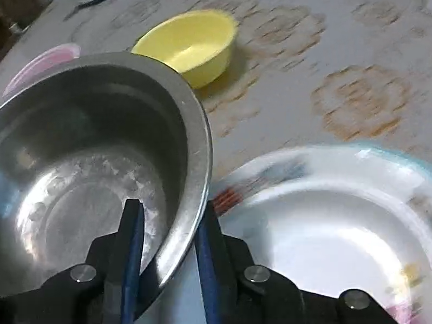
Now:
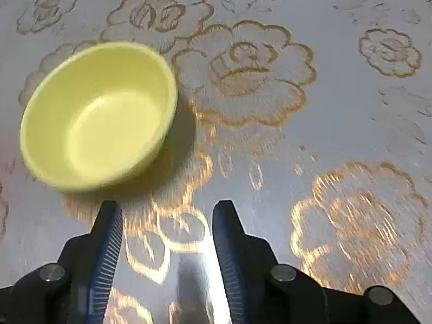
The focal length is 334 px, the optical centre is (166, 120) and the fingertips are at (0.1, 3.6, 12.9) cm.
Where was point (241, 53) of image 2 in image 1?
[275, 22]
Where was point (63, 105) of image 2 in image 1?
[160, 51]
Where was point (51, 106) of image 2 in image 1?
[151, 48]
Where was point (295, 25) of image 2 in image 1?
[312, 7]
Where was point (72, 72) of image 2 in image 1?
[164, 30]
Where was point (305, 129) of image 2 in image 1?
[318, 54]
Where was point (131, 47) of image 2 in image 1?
[203, 15]
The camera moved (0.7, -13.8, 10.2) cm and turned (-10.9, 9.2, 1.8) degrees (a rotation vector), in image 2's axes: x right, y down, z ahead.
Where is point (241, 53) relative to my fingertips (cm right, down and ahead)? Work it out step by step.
Same point in image 1: (275, 22)
Lens distortion: too large to triangulate
Estimated depth ≈ 26.5 cm
Right of the camera ≈ 6.1 cm
Down from the camera ≈ -5.5 cm
From the fingertips = (right, down, depth) − fingertips = (6.1, -5.5, 26.5) − (0.1, 3.6, 12.9) = (6.0, -9.1, 13.6) cm
Between the fingers? no
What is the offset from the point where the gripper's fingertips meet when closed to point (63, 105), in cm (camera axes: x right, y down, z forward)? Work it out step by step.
Same point in image 1: (160, 51)
Lens distortion: small
Corrected for the turn = (160, 51) rotated by (10.9, -9.2, -1.8) degrees = (100, -20)
Parallax in y = -20 − 105 = -125 px
Pixels from centre = -20 − 120 = -140 px
Depth = (focal length × move down − pixels from centre × move ahead) ÷ parallax = (334 × (-13.8) − (-140) × 10.2) ÷ (-125) = (-4609.2 − (-1428)) ÷ (-125) = -3181.2 ÷ (-125) = 25.4 cm
Right of the camera ≈ -8.1 cm
Down from the camera ≈ -1.1 cm
From the fingertips = (right, down, depth) − fingertips = (-8.1, -1.1, 25.4) − (0.1, 3.6, 12.9) = (-8.2, -4.7, 12.5) cm
Between the fingers? no
